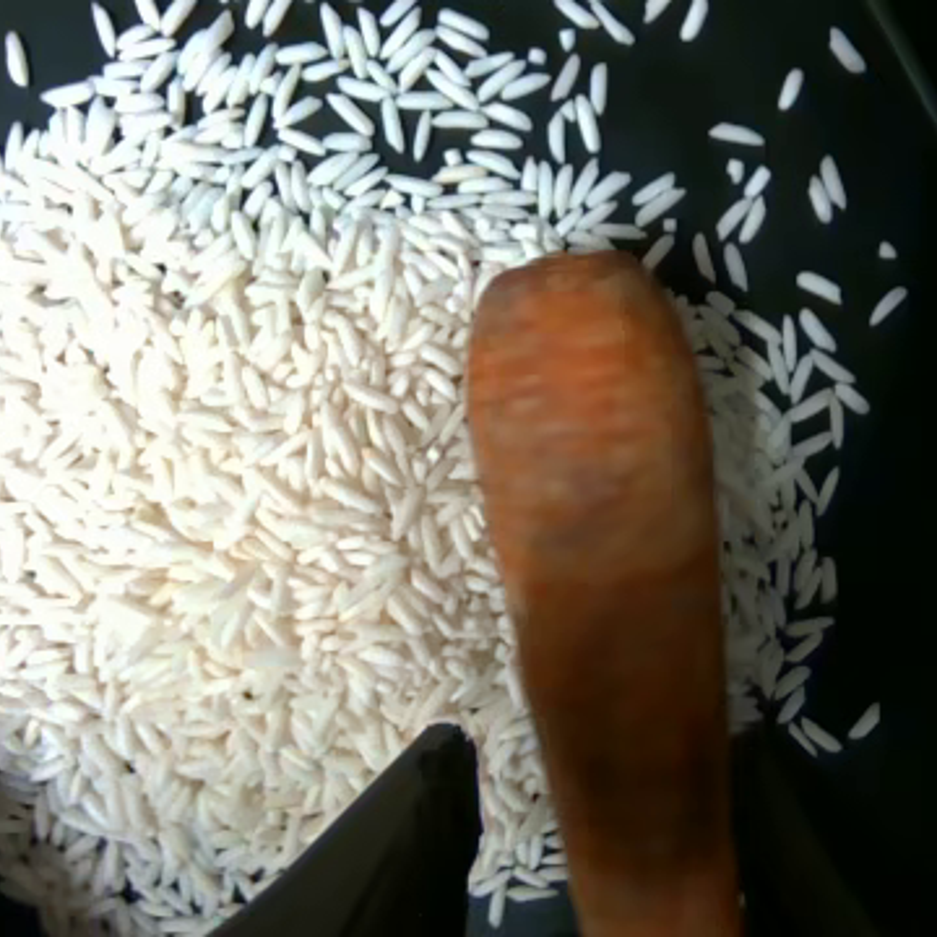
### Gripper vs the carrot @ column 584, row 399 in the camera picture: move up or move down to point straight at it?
Direction: up.

